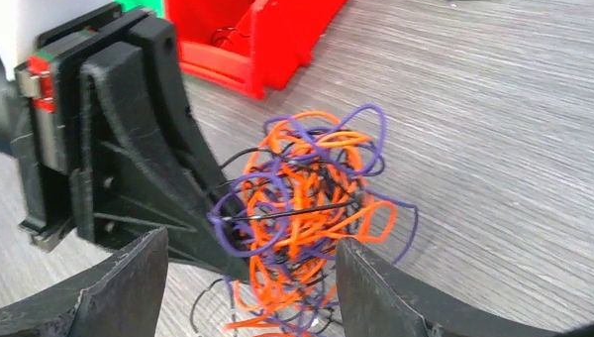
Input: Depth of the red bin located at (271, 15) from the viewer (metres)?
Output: around 0.310m
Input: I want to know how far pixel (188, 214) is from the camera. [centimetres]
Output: around 18.5cm
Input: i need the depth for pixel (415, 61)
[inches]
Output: around 12.8in
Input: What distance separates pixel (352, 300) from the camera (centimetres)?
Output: around 12.1cm
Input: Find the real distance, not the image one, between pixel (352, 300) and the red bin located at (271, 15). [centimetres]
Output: around 24.1cm
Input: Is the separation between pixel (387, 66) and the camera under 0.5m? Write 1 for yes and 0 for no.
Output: 1
